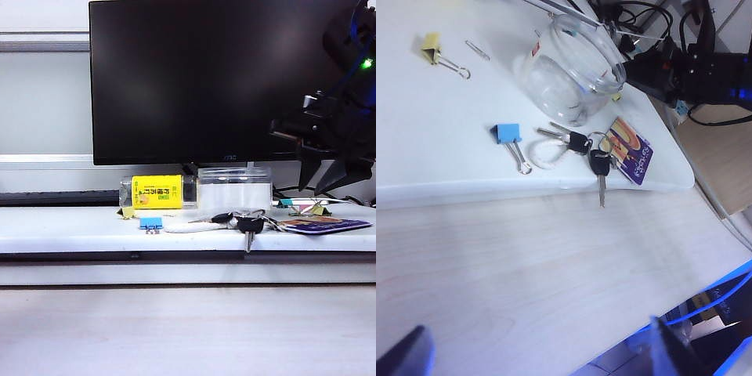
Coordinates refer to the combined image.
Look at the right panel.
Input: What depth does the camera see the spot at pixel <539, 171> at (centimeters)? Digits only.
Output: 32.2
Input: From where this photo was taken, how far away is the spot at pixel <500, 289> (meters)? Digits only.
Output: 0.302
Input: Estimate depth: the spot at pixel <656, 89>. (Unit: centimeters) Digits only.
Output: 42.6
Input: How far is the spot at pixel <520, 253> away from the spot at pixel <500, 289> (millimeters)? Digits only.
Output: 43
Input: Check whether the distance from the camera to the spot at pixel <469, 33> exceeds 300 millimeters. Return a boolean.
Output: True
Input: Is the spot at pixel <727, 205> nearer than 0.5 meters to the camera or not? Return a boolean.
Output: False
